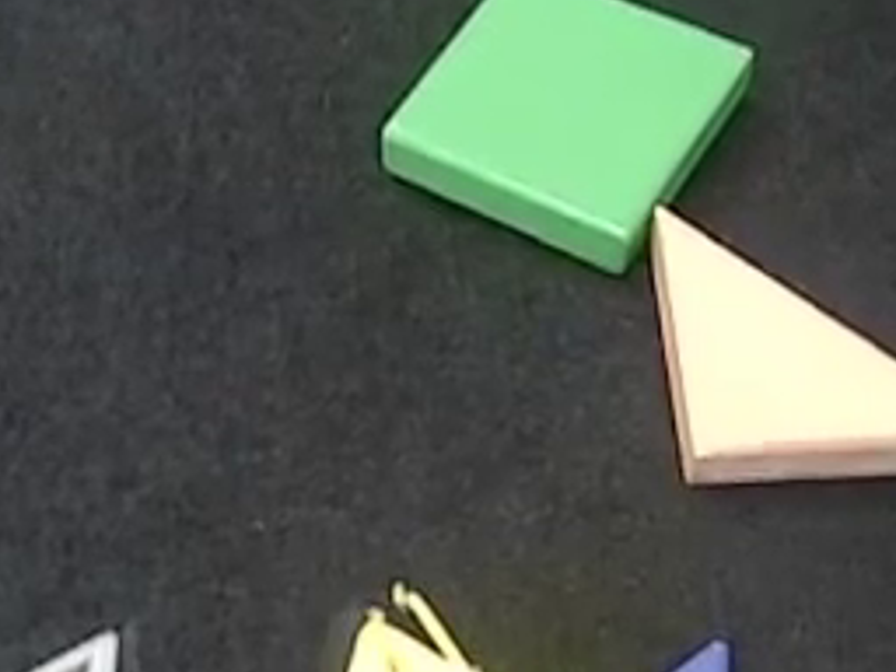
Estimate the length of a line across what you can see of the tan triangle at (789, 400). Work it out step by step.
True span ≈ 2.2 cm
Opposite edges: (735, 484), (840, 322)
Span in pixels = √((840 − 735)² + (484 − 322)²) = 193 px
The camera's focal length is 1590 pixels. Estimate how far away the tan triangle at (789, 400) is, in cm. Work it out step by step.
Distance from the camera = focal length × true span ÷ span in pixels = 1590 × 2.2 ÷ 193 = 18.1 cm
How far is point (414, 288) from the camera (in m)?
0.200
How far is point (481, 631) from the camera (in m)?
0.177
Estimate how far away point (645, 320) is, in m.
0.194
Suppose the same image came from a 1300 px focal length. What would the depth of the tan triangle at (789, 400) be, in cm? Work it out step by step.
Distance from the camera = focal length × true span ÷ span in pixels = 1300 × 2.2 ÷ 193 = 14.8 cm
